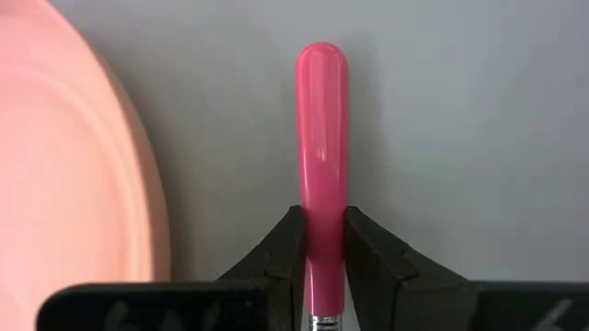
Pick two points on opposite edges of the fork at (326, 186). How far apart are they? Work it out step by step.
Physical size ~ 1.6 cm
Opposite edges: (300, 186), (346, 186)
Size in pixels = 346 - 300 = 46 px
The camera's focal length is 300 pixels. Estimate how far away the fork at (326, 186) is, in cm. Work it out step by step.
Distance = focal length * physical size / size in pixels = 300 * 1.6 / 46 = 10.4 cm
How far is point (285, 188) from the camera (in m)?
0.131
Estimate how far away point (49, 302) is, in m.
0.036
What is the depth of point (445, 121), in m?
0.117
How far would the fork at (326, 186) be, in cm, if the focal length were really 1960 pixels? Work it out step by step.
Distance = focal length * physical size / size in pixels = 1960 * 1.6 / 46 = 68.2 cm
